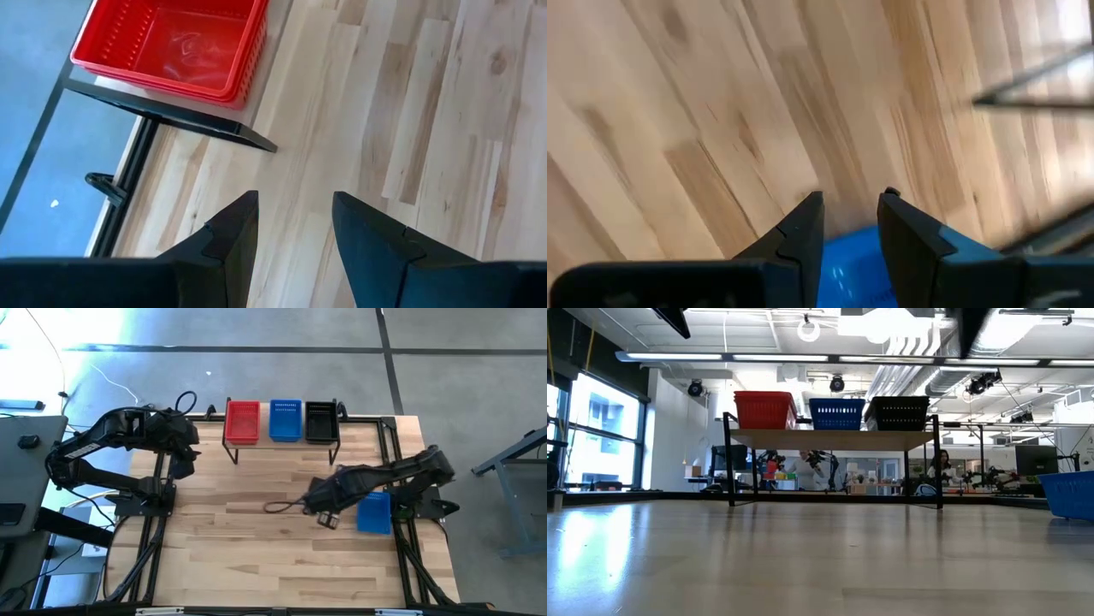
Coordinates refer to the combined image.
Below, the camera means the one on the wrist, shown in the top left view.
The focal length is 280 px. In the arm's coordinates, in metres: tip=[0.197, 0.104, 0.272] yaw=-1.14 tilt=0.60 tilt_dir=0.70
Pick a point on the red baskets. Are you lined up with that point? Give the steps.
Red baskets: at (172, 43)
Going straight down, the gripper lands at: (322, 216)
Error right in the image ≈ -0.150 m
Error up in the image ≈ 0.184 m
Image right, in the arm's axes = (cos(yaw), sin(yaw)) = (cos(-1.14), sin(-1.14)) = (0.418, -0.909)
Image up, in the arm's axes = (-sin(yaw), cos(yaw)) = (0.909, 0.418)
Move = error right * image right + error up * image up = -0.150 * (0.418, -0.909) + 0.184 * (0.909, 0.418) = (0.105, 0.213) m
New position = tip + move = (0.197, 0.104) + (0.105, 0.213) = (0.302, 0.317) m
Distance to move = sqrt(0.105^2 + 0.213^2) = 0.237 m
Lined up (within 0.02 m)? 0.237 >= 0.02, so no
